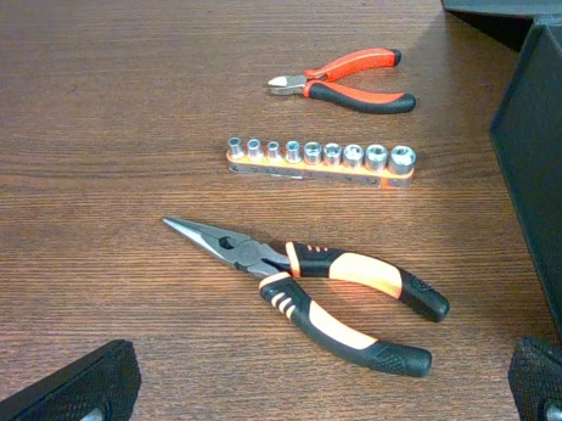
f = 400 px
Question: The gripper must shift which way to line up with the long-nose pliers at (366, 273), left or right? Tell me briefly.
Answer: Confirmed: right.

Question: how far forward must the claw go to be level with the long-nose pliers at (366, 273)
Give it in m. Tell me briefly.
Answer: Something like 0.103 m.

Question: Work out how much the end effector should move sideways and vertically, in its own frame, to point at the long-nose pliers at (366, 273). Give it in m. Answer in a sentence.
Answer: You'd move 0.021 m to the right and 0.044 m down.

